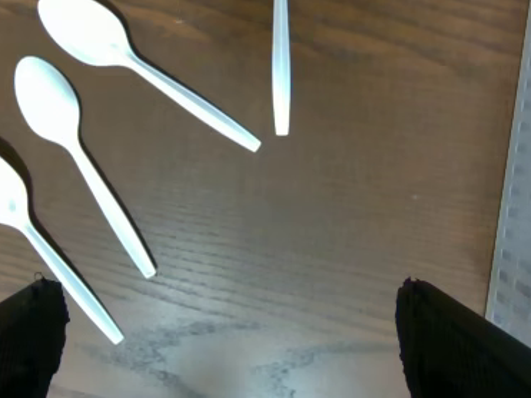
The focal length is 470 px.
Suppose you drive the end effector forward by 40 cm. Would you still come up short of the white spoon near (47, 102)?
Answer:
no
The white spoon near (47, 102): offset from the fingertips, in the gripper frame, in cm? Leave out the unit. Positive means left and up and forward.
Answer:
(11.8, -4.0, 21.7)
